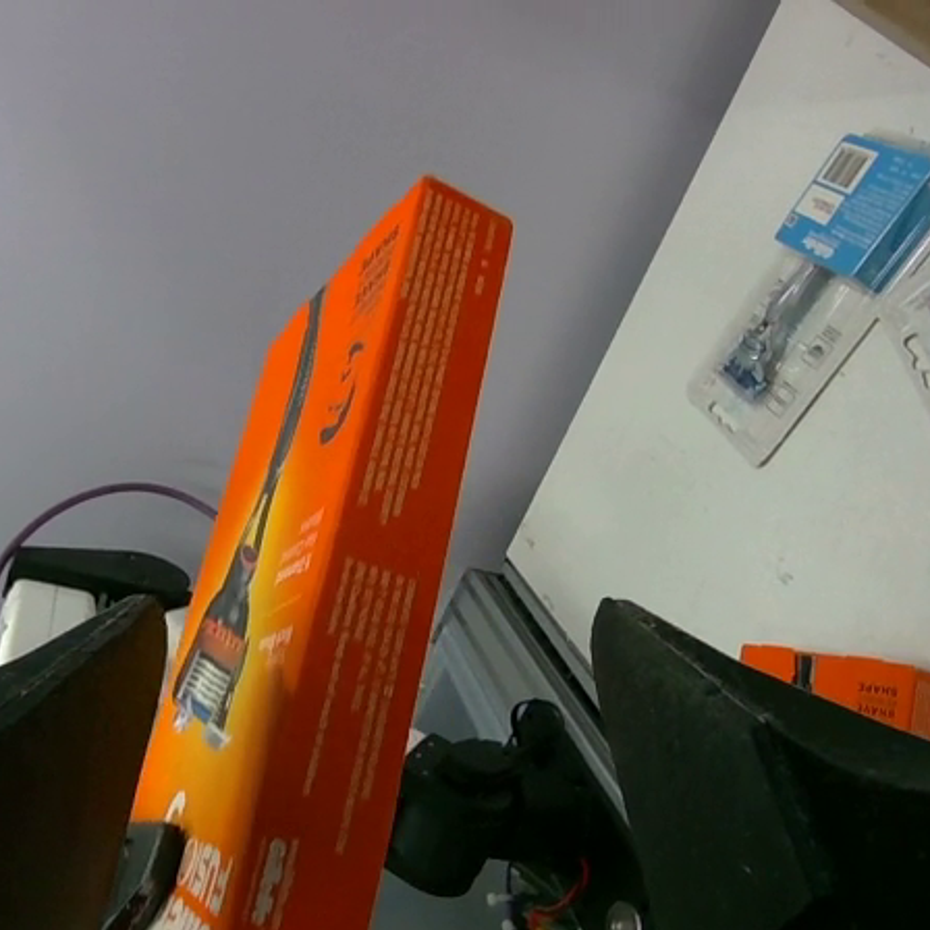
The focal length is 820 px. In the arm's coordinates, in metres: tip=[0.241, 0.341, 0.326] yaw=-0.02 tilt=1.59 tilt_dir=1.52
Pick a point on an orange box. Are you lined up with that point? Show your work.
Orange box: at (904, 696)
Going straight down, the gripper lands at: (363, 598)
Error right in the image ≈ -0.080 m, ignoring height (the point only appears right of the landing spot because of the viewpoint)
Error up in the image ≈ 0.088 m, ignoring height (the point only appears below the landing spot because of the viewpoint)
Image right, in the arm's axes = (cos(yaw), sin(yaw)) = (cos(-0.02), sin(-0.02)) = (1.000, -0.020)
Image up, in the arm's axes = (-sin(yaw), cos(yaw)) = (0.020, 1.000)
Move = error right * image right + error up * image up = -0.080 * (1.000, -0.020) + 0.088 * (0.020, 1.000) = (-0.078, 0.090) m
New position = tip + move = (0.241, 0.341) + (-0.078, 0.090) = (0.163, 0.431) m
Distance to move = sqrt((-0.078)^2 + 0.090^2) = 0.119 m
Lined up (within 0.02 m)? 0.119 >= 0.02, so no
